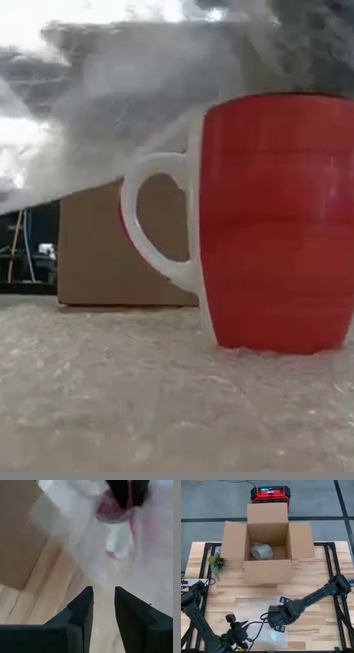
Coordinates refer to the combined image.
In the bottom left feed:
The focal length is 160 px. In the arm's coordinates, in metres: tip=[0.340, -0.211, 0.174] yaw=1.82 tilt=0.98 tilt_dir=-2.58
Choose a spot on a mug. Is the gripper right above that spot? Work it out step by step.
Mug: pixel (113, 511)
Where the gripper would land: (142, 632)
Error right in the image ≈ 0.001 m
Error up in the image ≈ 0.154 m
Image right, in the arm's axes = (cos(yaw), sin(yaw)) = (cos(1.82), sin(1.82)) = (-0.247, 0.969)
Image up, in the arm's axes = (-sin(yaw), cos(yaw)) = (-0.969, -0.247)
Move = error right · image right + error up · image up = 0.001 · (-0.247, 0.969) + 0.154 · (-0.969, -0.247) = (-0.149, -0.037) m
Target = tip + move = (0.340, -0.211) + (-0.149, -0.037) = (0.191, -0.248) m
Distance to move = √((-0.149)² + (-0.037)²) = 0.154 m
Lined up (within 0.02 m)? 0.154 ≥ 0.02, so no
